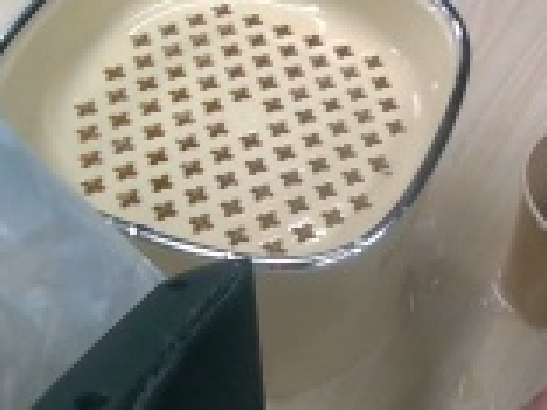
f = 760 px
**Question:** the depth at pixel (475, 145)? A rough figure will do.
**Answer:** 41 centimetres

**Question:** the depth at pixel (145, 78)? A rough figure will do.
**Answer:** 29 centimetres

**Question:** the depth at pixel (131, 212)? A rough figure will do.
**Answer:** 26 centimetres

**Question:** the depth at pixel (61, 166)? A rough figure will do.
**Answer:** 27 centimetres

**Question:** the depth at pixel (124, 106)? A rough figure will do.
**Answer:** 29 centimetres

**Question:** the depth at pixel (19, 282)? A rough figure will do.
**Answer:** 12 centimetres

